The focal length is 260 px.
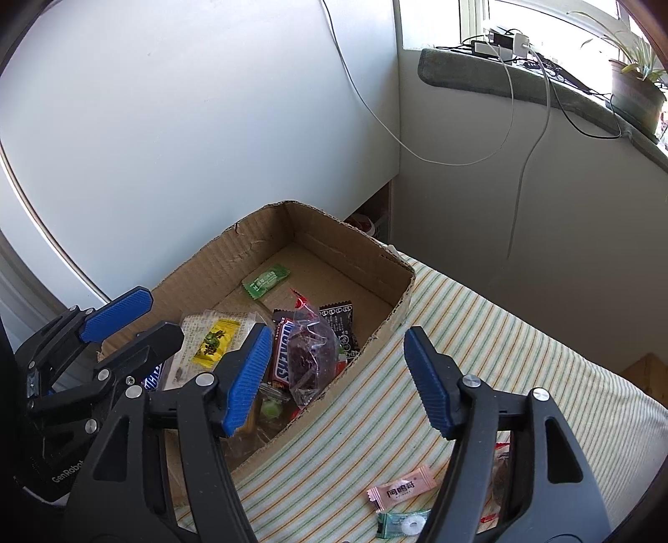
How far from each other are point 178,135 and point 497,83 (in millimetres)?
485

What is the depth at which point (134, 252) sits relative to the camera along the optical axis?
0.213 meters

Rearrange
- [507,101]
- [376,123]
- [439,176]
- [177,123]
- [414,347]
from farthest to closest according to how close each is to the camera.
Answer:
1. [439,176]
2. [376,123]
3. [507,101]
4. [177,123]
5. [414,347]

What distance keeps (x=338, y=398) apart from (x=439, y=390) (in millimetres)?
134

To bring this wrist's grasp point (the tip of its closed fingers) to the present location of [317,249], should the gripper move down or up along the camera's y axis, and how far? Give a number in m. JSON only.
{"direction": "up", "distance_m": 0.051}

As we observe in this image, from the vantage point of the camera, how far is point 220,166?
260 millimetres

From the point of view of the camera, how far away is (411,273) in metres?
0.177

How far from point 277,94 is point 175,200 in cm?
17.7

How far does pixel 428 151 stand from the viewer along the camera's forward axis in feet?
1.636

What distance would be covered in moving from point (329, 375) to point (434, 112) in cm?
50.6

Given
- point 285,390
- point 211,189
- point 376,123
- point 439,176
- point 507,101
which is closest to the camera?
point 285,390

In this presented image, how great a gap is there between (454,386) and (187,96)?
300 millimetres

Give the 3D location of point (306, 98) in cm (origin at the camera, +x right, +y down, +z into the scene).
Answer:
(-4.0, -22.5, 30.0)

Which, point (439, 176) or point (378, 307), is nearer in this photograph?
point (378, 307)

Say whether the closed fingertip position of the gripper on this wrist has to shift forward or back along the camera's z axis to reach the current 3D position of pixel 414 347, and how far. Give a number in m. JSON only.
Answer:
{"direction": "back", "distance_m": 0.031}

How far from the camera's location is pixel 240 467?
101mm

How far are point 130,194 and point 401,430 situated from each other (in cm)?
31.7

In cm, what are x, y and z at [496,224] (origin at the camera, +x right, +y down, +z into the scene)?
(35.1, -8.5, 47.8)

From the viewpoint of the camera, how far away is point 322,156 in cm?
38.1

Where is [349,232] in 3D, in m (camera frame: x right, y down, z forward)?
(0.012, -0.026, 0.217)

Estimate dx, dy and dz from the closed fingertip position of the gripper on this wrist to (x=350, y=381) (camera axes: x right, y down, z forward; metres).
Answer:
(0.011, 0.056, 0.056)

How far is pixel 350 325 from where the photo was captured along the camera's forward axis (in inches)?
8.16

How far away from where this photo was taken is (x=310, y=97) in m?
0.305

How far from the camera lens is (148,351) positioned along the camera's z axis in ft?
0.297

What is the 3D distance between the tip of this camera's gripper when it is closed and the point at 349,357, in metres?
0.075

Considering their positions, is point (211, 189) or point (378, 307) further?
point (211, 189)

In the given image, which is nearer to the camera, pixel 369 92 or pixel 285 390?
pixel 285 390
